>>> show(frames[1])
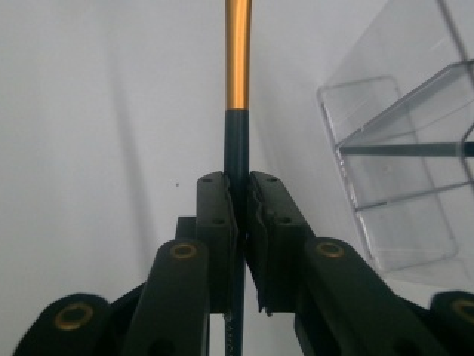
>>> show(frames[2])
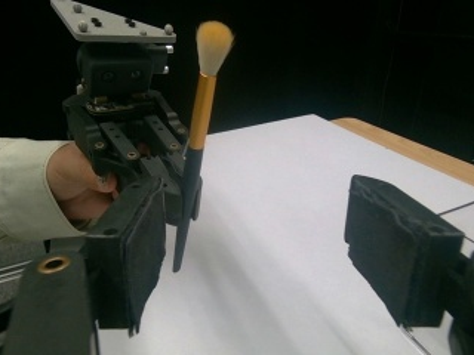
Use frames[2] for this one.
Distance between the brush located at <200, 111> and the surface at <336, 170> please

371 millimeters

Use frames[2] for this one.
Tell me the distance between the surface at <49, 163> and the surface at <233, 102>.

928 millimeters

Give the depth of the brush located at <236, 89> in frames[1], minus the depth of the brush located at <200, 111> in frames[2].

-43 millimeters

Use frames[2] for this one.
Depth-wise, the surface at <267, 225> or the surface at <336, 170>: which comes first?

the surface at <267, 225>

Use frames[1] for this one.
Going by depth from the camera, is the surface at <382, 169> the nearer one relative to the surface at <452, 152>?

no

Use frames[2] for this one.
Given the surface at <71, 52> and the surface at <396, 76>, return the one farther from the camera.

the surface at <396, 76>

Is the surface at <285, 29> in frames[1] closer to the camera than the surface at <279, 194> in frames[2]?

yes

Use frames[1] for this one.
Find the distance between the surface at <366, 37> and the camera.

162 millimeters

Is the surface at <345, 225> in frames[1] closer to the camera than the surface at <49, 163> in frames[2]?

yes

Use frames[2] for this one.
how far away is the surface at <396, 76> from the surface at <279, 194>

1238 millimeters

